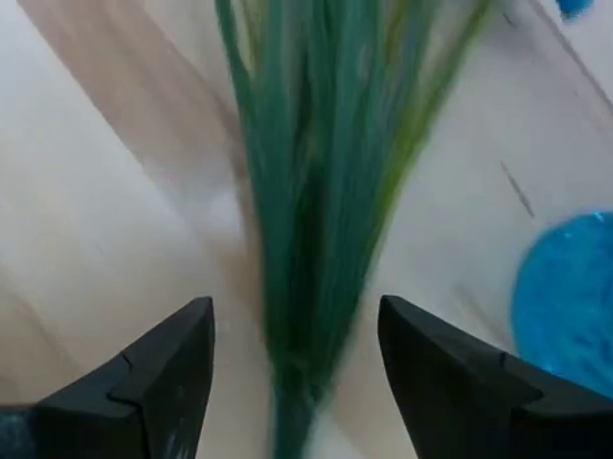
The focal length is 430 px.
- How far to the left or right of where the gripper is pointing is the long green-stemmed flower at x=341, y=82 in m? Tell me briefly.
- 0.013 m right, more or less.
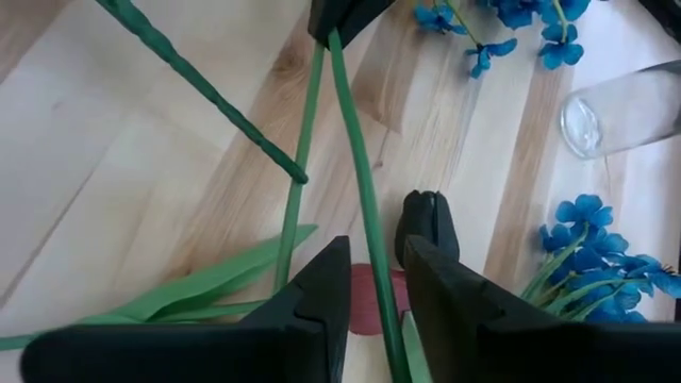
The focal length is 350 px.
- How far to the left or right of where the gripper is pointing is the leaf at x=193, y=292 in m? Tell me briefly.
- 0.077 m left, more or less.
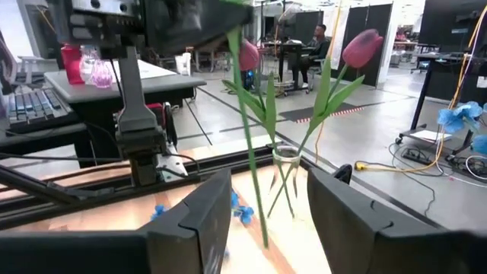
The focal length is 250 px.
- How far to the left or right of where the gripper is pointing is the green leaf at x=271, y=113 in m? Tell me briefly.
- 0.022 m right, more or less.
